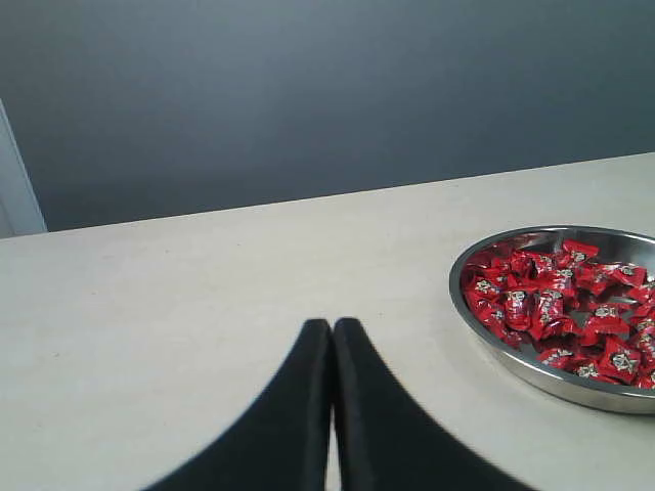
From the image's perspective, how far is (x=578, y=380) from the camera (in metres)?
0.340

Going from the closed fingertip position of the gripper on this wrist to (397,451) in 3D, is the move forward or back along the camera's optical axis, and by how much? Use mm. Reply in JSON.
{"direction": "back", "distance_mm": 54}

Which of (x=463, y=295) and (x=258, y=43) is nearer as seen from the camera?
(x=463, y=295)

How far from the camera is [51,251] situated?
2.034 ft

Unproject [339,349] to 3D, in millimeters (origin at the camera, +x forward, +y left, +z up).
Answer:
(99, -3, -25)

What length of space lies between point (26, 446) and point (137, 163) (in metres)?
0.616

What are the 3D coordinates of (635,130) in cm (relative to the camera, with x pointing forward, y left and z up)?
(103.2, -62.7, 18.7)

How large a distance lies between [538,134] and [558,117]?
4.7 centimetres

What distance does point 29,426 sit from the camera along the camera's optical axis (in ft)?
1.224

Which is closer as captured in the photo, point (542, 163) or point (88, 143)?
point (88, 143)

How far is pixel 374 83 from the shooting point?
0.907m

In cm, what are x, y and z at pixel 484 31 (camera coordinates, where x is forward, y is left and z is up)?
(89.9, -28.1, 33.9)

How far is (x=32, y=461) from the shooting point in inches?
13.54

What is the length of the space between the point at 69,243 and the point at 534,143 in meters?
0.859

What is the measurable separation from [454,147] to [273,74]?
0.384 m

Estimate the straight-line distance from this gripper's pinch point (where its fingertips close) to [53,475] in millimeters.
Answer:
311

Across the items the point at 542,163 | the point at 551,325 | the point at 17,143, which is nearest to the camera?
the point at 551,325

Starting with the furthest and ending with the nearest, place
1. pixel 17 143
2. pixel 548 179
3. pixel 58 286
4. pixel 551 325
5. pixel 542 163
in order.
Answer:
1. pixel 542 163
2. pixel 17 143
3. pixel 548 179
4. pixel 58 286
5. pixel 551 325

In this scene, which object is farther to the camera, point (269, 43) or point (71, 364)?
point (269, 43)

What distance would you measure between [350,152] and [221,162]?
9.50 inches

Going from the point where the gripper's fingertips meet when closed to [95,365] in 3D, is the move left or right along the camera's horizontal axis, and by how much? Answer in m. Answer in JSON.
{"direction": "left", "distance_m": 0.196}

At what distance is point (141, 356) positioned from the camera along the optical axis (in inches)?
17.16

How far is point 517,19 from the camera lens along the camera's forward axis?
2.948 feet

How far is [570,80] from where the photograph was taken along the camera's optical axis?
0.970 metres

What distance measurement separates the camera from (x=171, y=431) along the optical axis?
363mm

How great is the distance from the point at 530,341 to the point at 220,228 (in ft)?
1.292

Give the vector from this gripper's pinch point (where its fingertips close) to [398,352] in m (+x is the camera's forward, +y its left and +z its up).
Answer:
(0.302, -0.059, -0.077)
